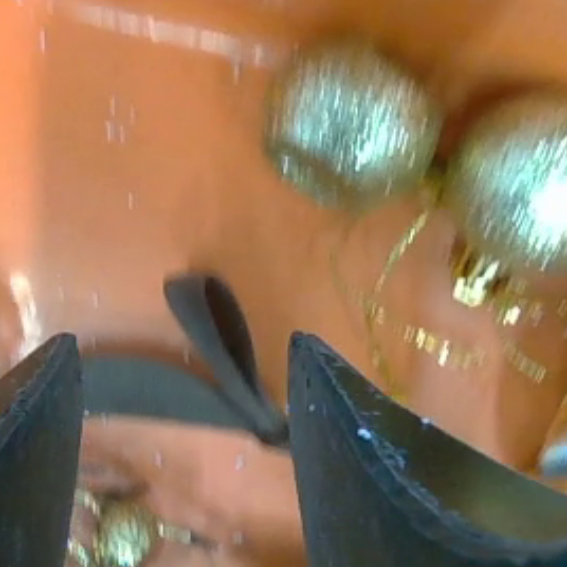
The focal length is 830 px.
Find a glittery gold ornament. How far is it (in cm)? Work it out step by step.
Location: (544, 174)
Opposite edges: (500, 104), (564, 272)
Apparent size = √((564 - 500)² + (272 - 104)²) = 180 px
Actual size ≈ 3.6 cm
Distance = focal length · actual size / apparent size = 830 · 3.6 / 180 = 16.6 cm
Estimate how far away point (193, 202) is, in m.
0.20
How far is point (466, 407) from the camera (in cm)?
19.5
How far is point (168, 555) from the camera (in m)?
0.20
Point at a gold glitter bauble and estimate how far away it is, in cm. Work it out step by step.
Location: (352, 125)
Opposite edges: (276, 79), (424, 177)
Apparent size = √((424 - 276)² + (177 - 79)²) = 178 px
Actual size ≈ 3.6 cm
Distance = focal length · actual size / apparent size = 830 · 3.6 / 178 = 16.8 cm
